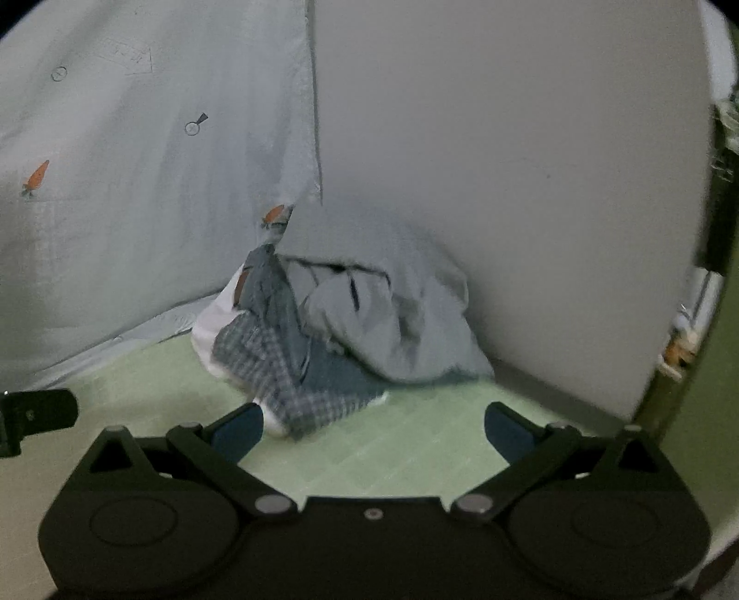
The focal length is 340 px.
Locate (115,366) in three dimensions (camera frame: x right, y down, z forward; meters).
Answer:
(-0.481, 0.092, 0.490)

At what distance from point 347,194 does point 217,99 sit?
12.23 inches

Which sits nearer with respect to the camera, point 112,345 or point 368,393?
point 368,393

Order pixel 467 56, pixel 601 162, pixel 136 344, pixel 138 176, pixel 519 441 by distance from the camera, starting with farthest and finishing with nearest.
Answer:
pixel 136 344 > pixel 138 176 > pixel 467 56 > pixel 601 162 > pixel 519 441

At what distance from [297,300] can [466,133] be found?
0.302 meters

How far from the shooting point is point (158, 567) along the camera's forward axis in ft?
0.107

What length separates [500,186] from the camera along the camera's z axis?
0.387 metres

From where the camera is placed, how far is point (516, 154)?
1.158 ft

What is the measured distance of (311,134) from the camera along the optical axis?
623 millimetres

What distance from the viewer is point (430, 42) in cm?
36.0

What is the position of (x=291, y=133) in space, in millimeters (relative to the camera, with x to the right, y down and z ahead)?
(-175, -362, 603)

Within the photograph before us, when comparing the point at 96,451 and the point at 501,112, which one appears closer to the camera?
the point at 96,451

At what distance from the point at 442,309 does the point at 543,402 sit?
0.183 metres

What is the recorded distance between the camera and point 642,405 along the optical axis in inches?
12.93

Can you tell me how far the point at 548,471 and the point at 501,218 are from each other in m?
0.393

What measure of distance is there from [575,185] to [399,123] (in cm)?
27.9

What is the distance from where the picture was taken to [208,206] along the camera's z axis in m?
0.565

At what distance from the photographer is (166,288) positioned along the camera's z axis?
0.565m

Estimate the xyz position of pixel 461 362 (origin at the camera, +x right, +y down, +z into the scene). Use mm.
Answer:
(98, 56, 408)

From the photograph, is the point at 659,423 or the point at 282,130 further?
the point at 282,130

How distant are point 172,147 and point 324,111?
29.2 cm

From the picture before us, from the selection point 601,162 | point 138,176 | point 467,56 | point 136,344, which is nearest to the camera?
point 601,162

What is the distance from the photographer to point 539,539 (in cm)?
4.2
